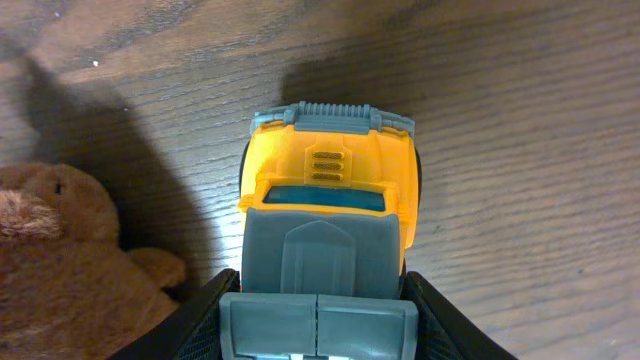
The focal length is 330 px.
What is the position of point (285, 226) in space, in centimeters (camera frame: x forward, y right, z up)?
(8.2, -0.8, -1.2)

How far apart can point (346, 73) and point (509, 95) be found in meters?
0.06

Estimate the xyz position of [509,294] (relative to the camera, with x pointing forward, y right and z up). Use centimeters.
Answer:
(15.2, 9.1, -5.5)

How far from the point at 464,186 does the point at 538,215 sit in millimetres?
35

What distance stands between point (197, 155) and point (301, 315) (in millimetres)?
95

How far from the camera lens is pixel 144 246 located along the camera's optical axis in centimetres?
16.0

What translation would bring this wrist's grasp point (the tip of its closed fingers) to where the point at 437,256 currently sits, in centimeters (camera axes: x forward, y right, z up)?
(5.4, 5.6, -0.1)

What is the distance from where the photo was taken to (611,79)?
12.1 centimetres

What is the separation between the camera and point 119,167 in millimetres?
149

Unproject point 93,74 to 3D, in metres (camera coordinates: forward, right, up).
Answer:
(0.137, -0.095, 0.044)

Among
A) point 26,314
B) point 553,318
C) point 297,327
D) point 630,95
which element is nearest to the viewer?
point 297,327

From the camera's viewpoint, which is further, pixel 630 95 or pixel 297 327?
pixel 630 95

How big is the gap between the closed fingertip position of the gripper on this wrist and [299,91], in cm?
8.0

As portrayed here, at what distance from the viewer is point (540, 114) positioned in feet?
0.42

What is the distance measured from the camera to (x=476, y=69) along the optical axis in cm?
12.4

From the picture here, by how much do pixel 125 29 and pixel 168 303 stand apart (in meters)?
0.12

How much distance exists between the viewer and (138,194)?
0.499 feet

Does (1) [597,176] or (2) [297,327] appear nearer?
(2) [297,327]

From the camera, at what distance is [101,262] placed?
4.95 inches

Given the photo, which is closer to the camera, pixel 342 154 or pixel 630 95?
pixel 342 154

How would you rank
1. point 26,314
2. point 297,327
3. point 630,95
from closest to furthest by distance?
point 297,327 → point 26,314 → point 630,95

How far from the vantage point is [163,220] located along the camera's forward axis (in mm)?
155

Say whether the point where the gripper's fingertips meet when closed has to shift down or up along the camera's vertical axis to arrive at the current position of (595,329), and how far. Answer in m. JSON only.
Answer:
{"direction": "down", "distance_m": 0.037}

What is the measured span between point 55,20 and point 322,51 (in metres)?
0.11

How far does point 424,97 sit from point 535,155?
0.171ft

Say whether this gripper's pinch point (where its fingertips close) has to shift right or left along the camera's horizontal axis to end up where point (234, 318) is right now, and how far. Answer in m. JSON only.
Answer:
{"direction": "left", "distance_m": 0.019}

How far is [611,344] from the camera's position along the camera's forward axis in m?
0.15
